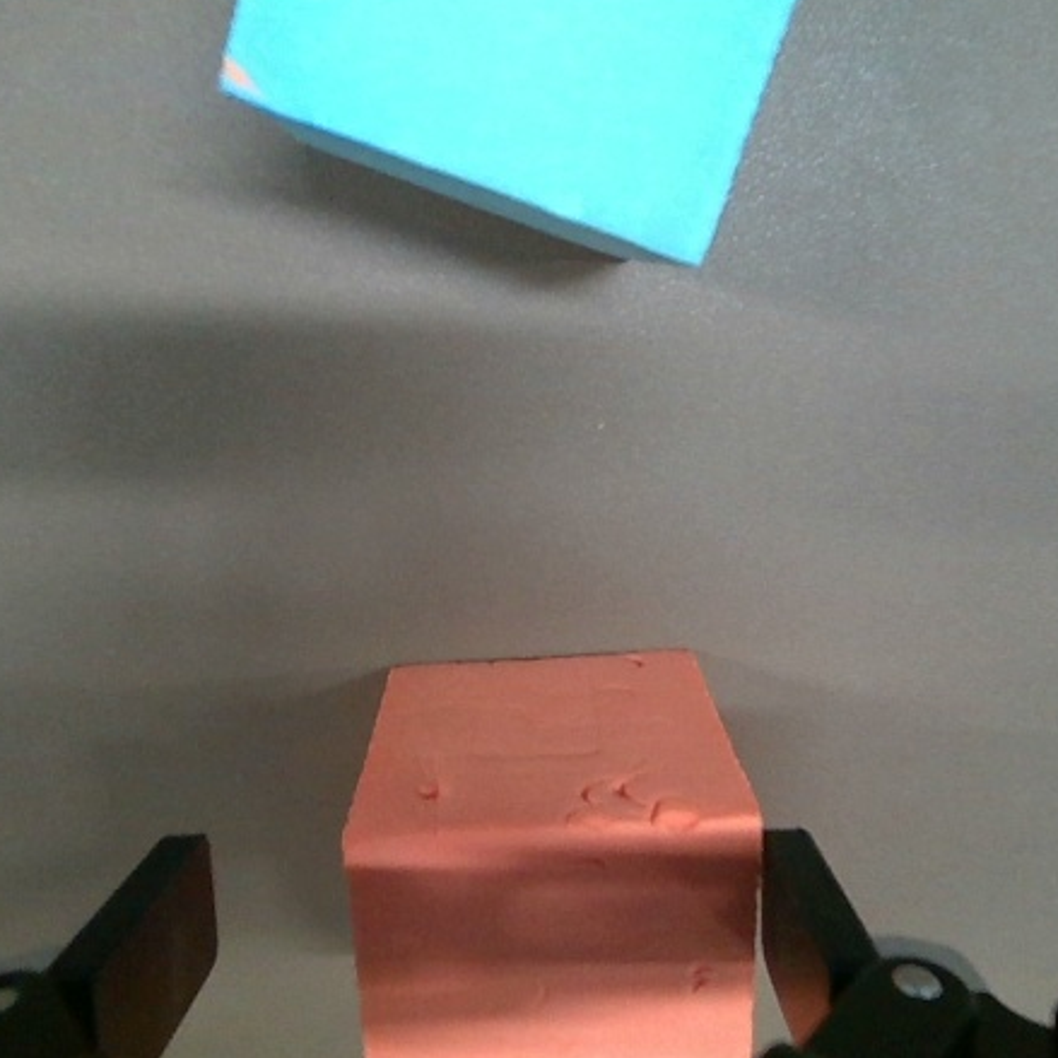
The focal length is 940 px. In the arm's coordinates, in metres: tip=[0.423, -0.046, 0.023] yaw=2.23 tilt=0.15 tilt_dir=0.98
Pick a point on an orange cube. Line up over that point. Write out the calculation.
Orange cube: pixel (550, 866)
Where the gripper would land: (488, 847)
Error right in the picture ≈ 0.009 m
Error up in the picture ≈ 0.015 m (measured parallel to the ground, though from here the point appears below the landing spot)
Picture right, in the arm's axes = (cos(yaw), sin(yaw)) = (cos(2.23), sin(2.23)) = (-0.612, 0.790)
Picture up, in the arm's axes = (-sin(yaw), cos(yaw)) = (-0.790, -0.612)
Move = error right * picture right + error up * picture up = 0.009 * (-0.612, 0.790) + 0.015 * (-0.790, -0.612) = (-0.017, -0.002) m
Target = tip + move = (0.423, -0.046) + (-0.017, -0.002) = (0.406, -0.048) m
Distance to move = sqrt((-0.017)^2 + (-0.002)^2) = 0.017 m
Lined up already (within 0.02 m)? 0.017 < 0.02, so yes
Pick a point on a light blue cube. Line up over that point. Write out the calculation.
Light blue cube: pixel (524, 71)
Where the gripper would land: (488, 847)
Error right in the picture ≈ 0.007 m
Error up in the picture ≈ 0.121 m
Picture right, in the arm's axes = (cos(yaw), sin(yaw)) = (cos(2.23), sin(2.23)) = (-0.612, 0.790)
Picture up, in the arm's axes = (-sin(yaw), cos(yaw)) = (-0.790, -0.612)
Move = error right * picture right + error up * picture up = 0.007 * (-0.612, 0.790) + 0.121 * (-0.790, -0.612) = (-0.100, -0.069) m
Target = tip + move = (0.423, -0.046) + (-0.100, -0.069) = (0.323, -0.115) m
Distance to move = sqrt((-0.100)^2 + (-0.069)^2) = 0.121 m
Lined up already (within 0.02 m)? 0.121 >= 0.02, so no
